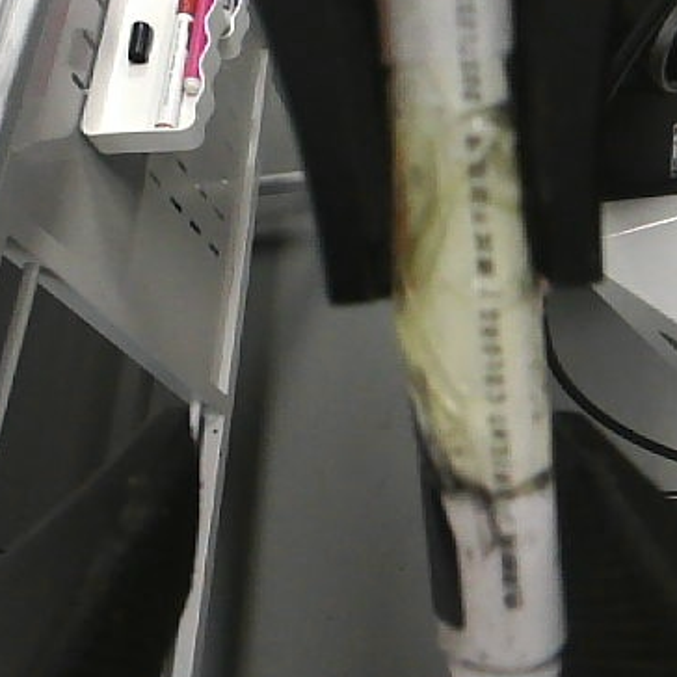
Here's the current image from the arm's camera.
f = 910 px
left/right shift for the white marker seen at x=477, y=365 (cm): right 1.1
the white marker seen at x=477, y=365 vert. offset from the gripper's centerline, wrist cam (cm): up 2.6
